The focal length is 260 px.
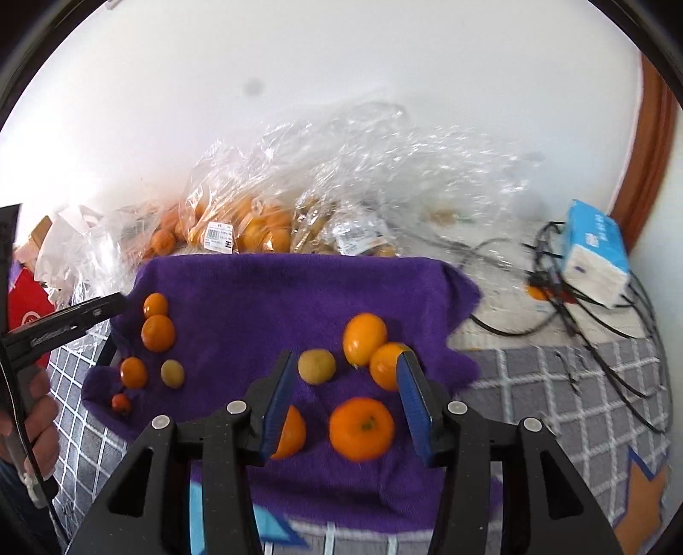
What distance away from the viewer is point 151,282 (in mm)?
256

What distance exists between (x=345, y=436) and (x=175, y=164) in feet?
1.493

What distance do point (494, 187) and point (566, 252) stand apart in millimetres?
127

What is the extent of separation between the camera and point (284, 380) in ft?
0.298

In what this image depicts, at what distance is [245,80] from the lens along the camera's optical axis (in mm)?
239

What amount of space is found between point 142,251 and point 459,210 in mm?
421

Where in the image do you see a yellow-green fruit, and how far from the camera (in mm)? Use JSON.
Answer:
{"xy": [316, 366], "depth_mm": 183}

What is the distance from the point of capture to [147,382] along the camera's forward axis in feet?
0.633

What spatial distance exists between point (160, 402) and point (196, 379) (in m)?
0.048

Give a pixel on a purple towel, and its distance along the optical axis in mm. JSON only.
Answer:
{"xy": [290, 295], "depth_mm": 249}

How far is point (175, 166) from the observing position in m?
0.336

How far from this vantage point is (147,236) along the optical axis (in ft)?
0.973

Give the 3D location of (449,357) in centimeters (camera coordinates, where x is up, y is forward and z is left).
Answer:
(-4.3, 15.7, -6.6)

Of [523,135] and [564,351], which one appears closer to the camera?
[564,351]

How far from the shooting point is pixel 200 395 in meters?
0.188

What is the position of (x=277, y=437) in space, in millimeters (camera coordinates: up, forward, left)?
(-48, 75, 23)

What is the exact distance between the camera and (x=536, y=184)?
11.36 inches

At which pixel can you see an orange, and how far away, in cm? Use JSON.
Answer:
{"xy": [362, 428], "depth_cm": 13.9}

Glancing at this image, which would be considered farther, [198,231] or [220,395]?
[198,231]

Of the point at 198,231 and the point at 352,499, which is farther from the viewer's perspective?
the point at 198,231

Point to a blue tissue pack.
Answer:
[596,261]
